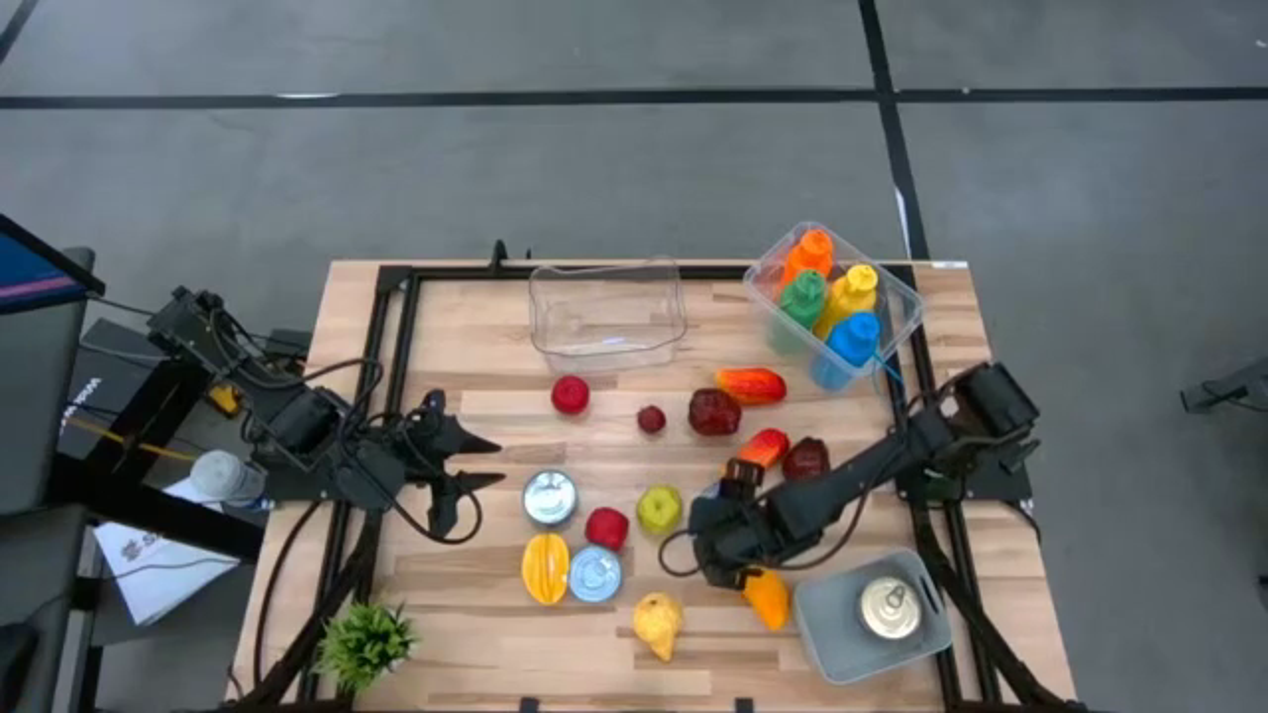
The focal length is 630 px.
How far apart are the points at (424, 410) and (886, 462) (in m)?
0.52
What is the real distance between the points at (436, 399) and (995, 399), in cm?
63.6
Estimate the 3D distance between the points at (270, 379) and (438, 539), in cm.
26.0
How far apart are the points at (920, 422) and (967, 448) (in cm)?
5.9
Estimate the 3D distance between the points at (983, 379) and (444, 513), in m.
0.60
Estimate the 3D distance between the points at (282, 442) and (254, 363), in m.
0.11
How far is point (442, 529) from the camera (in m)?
0.71
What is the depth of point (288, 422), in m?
0.67
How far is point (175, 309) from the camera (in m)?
0.77
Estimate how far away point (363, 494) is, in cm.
63.7
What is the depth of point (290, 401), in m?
0.68
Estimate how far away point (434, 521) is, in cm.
71.2
